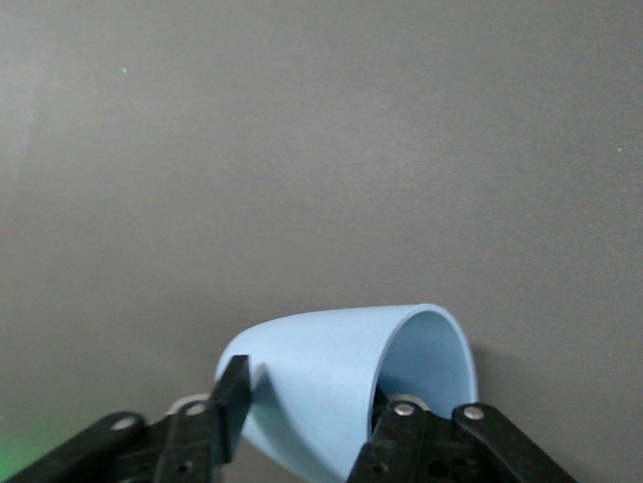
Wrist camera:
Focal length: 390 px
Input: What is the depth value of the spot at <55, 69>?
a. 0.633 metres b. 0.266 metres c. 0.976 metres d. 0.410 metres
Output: d.
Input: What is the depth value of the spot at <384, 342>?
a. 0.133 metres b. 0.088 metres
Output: a.
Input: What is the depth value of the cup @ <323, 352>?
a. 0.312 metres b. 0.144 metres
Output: b.
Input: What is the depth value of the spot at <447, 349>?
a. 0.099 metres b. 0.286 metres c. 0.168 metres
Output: c.
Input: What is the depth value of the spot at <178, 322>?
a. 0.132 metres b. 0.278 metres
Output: b.
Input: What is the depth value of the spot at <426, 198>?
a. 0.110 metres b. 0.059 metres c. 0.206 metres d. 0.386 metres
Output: c.
